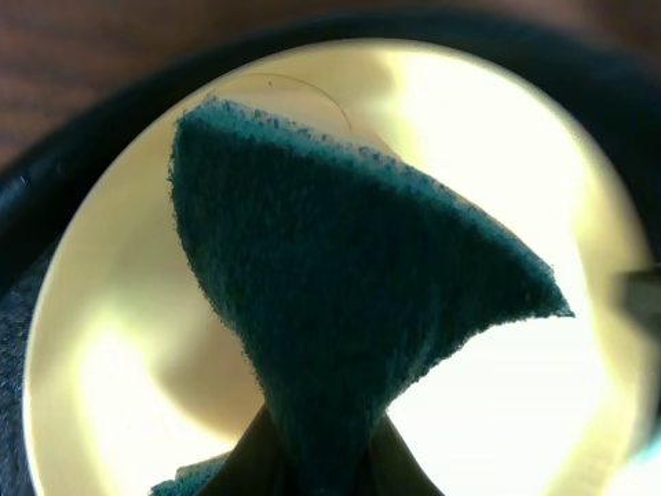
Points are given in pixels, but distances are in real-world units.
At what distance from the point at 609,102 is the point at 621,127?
0.01 meters

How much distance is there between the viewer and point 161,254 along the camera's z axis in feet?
0.42

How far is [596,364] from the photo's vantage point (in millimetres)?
162

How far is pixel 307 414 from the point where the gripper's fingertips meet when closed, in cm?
2.4

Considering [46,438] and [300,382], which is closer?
[300,382]

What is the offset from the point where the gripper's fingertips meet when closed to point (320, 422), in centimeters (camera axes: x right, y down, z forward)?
(0.1, -0.5, -2.3)

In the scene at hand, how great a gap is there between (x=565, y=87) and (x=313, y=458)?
150 millimetres

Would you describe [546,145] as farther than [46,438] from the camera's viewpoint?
Yes

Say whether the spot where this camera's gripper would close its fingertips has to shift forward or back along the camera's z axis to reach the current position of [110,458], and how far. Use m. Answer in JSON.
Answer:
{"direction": "forward", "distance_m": 0.031}

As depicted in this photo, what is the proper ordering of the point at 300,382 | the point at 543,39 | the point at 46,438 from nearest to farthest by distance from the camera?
the point at 300,382
the point at 46,438
the point at 543,39

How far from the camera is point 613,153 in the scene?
0.17m

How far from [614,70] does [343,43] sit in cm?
9.5

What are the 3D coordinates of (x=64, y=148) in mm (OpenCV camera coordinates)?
(-74, -28, 122)

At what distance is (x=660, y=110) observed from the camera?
161mm

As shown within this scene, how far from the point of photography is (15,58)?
0.12 metres

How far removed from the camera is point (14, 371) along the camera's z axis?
12.2cm

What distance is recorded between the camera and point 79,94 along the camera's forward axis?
0.13 meters

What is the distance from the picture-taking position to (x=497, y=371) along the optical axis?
16.1cm

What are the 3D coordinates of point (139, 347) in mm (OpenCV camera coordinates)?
(-56, 29, 129)

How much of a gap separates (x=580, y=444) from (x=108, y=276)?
0.562 feet

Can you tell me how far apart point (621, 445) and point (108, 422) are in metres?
0.17

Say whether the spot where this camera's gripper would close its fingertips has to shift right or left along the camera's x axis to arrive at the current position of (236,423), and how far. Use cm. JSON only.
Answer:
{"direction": "left", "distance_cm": 2.6}

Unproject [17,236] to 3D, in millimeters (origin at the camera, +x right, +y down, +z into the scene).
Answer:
(-83, -3, 116)

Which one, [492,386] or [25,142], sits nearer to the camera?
[25,142]

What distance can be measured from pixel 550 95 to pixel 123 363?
0.543ft

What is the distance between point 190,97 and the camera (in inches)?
5.12

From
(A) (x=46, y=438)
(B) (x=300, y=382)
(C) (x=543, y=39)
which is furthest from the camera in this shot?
(C) (x=543, y=39)
